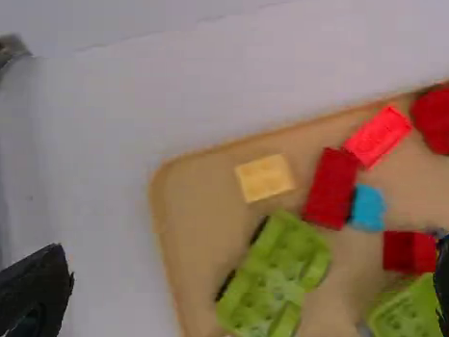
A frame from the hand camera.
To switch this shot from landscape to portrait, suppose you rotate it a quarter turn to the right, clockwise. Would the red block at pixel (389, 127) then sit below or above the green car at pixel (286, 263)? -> below
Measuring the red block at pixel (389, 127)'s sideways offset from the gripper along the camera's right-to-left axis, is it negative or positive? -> negative
